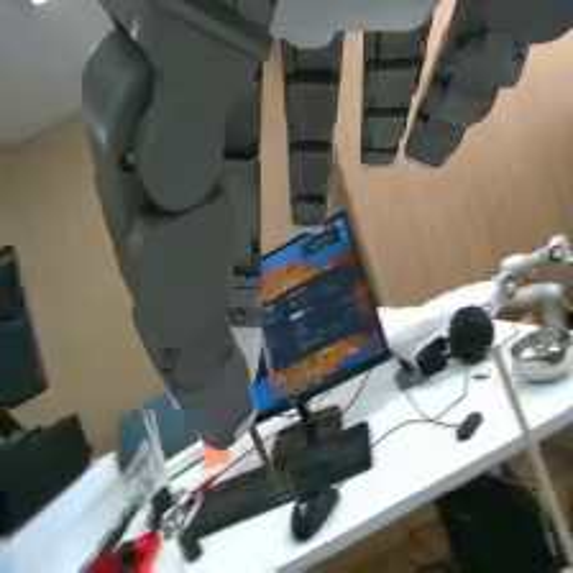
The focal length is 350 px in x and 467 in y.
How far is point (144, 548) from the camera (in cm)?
77.2
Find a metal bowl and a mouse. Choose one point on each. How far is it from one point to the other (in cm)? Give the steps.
Metal bowl: at (546, 354), depth ≈ 65.5 cm
Mouse: at (310, 510), depth ≈ 60.8 cm
Difference in the image plane ≈ 48.8 cm
Depth difference = 65.5 − 60.8 = 4.7 cm
Straight-line distance = √(difference in the image plane² + depth difference²) = √(48.8² + 4.7²) = 49.0 cm
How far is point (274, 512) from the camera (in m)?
0.710
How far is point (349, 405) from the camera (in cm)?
100.9
